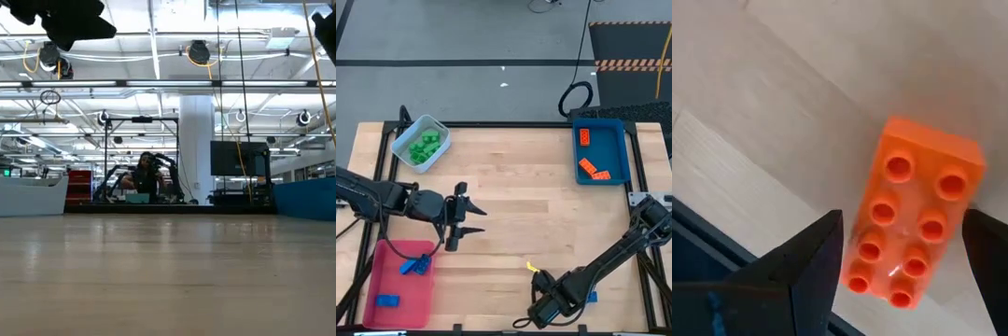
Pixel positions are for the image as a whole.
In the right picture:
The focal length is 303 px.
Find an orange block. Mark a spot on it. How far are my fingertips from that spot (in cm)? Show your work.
Where the fingertips would meet: at (903, 220), depth ≈ 10.9 cm
Orange block: at (915, 224), depth ≈ 10.3 cm
Ahead = object depth - fingertip depth = 10.3 - 10.9 = -0.6 cm
Right of the fingertips ≈ 0.3 cm
Down from the fingertips ≈ 0.0 cm
Distance = sqrt(ahead^2 + right^2 + down^2) = sqrt((-0.6)^2 + 0.3^2 + 0.0^2) = 0.7 cm
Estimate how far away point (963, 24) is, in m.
0.09
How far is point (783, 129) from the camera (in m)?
0.12
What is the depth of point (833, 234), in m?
0.09
